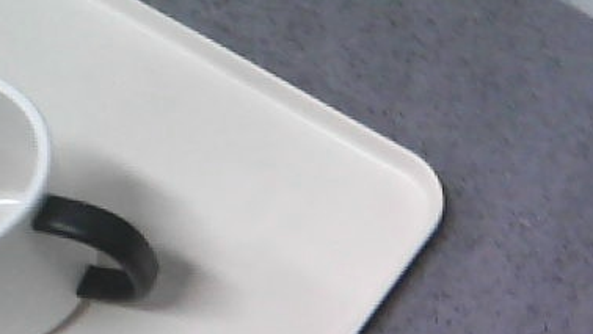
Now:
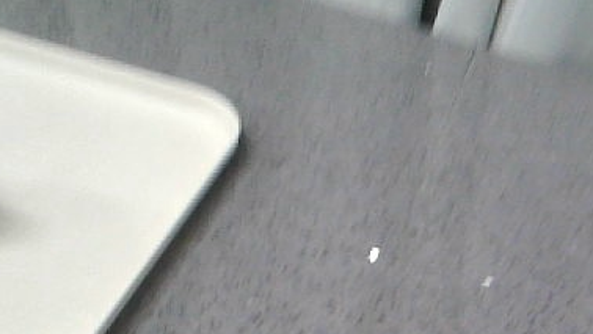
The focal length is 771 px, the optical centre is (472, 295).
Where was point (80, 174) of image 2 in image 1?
[290, 236]
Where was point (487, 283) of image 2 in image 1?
out of view
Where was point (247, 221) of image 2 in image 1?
[429, 317]
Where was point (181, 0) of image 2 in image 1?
out of view
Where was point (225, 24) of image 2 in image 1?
[460, 37]
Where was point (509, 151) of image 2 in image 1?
out of view
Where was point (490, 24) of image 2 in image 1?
out of view
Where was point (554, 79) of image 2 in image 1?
out of view
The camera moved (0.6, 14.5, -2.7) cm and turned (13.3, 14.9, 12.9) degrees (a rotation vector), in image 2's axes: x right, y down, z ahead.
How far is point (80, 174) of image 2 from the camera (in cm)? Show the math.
Match in image 1: (290, 236)
Lens distortion: small
With the camera's turn undone = (290, 236) rotated by (-13.3, -14.9, -12.9) degrees = (66, 491)
Parallax in y = 491 - 174 = 317 px
Pixels from centre = 491 - 295 = 196 px
Depth = (focal length · move down - pixels from centre · move ahead) / parallax = (771 · 14.5 - 196 · (-2.7)) / 317 = (11179.5 - (-529.2)) / 317 = 11708.7 / 317 = 36.9 cm
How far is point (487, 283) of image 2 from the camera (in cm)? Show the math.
Match in image 1: out of view, so can't triangulate
Estimated depth ≈ 37.7 cm
